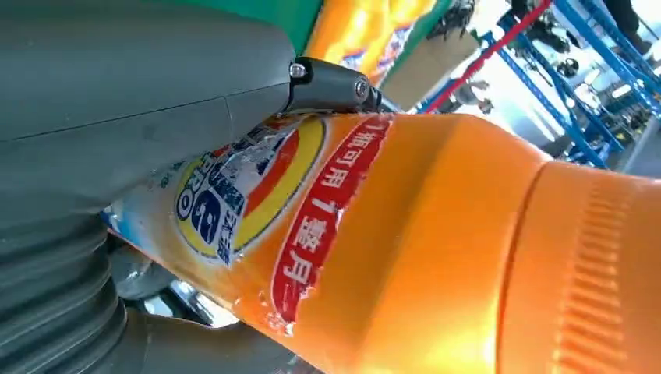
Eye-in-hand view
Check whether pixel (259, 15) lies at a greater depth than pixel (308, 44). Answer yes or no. No
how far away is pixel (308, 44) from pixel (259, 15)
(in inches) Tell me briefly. Estimated: 3.4 inches.
